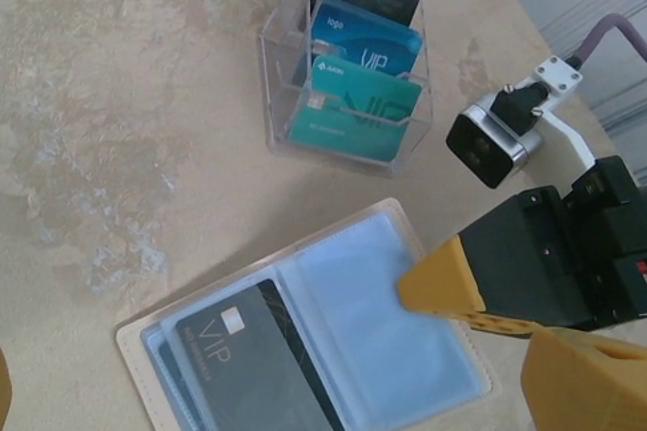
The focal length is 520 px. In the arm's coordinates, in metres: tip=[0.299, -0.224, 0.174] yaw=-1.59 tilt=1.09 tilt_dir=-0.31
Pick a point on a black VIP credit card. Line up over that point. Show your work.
Black VIP credit card: at (280, 429)
Going straight down, the gripper lands at: (70, 427)
Error right in the picture ≈ 0.095 m
Error up in the picture ≈ 0.005 m
Picture right, in the arm's axes = (cos(yaw), sin(yaw)) = (cos(-1.59), sin(-1.59)) = (-0.019, -1.000)
Picture up, in the arm's axes = (-sin(yaw), cos(yaw)) = (1.000, -0.019)
Move = error right * picture right + error up * picture up = 0.095 * (-0.019, -1.000) + 0.005 * (1.000, -0.019) = (0.003, -0.095) m
Target = tip + move = (0.299, -0.224) + (0.003, -0.095) = (0.302, -0.319) m
Length of the move = sqrt(0.003^2 + (-0.095)^2) = 0.095 m
Lined up before the move (within 0.02 m)? 0.095 >= 0.02, so no
